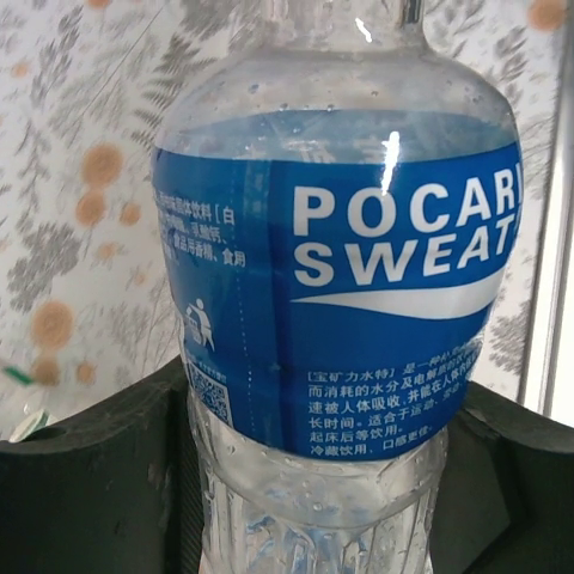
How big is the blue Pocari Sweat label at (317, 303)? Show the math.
Physical size ~ 5.1 cm
Opposite edges: (177, 306), (493, 301)
Size in the image = sqrt((493 - 177)**2 + (306 - 301)**2) = 316 px
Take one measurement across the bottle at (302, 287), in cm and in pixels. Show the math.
Physical size ~ 5.3 cm
Opposite edges: (171, 287), (498, 287)
Size in the image = 498 - 171 = 327 px
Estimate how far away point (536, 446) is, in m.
0.064
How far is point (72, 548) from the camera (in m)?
0.061
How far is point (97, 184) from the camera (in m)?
0.415
